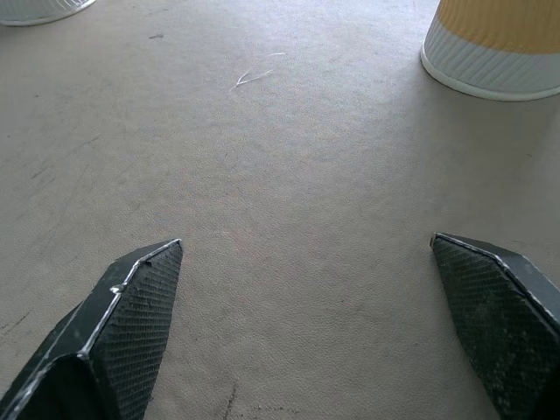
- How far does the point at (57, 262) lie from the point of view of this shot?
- Approx. 110mm.
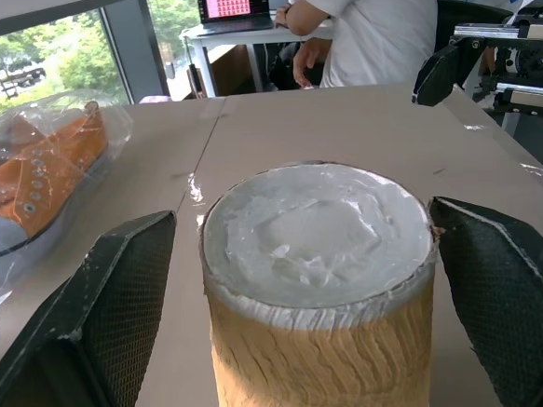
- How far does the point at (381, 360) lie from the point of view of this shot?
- Approx. 72mm.
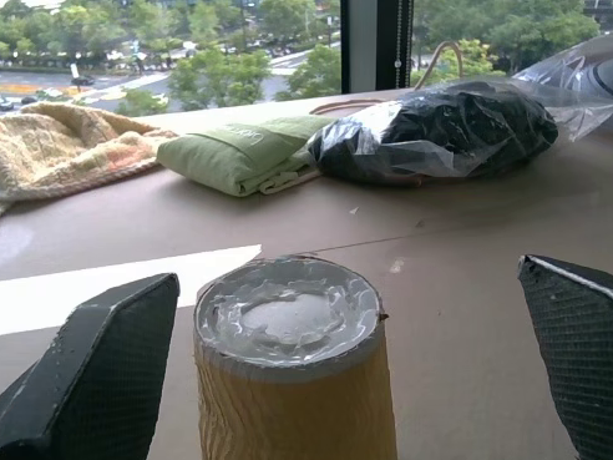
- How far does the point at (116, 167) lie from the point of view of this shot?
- Approx. 491mm.
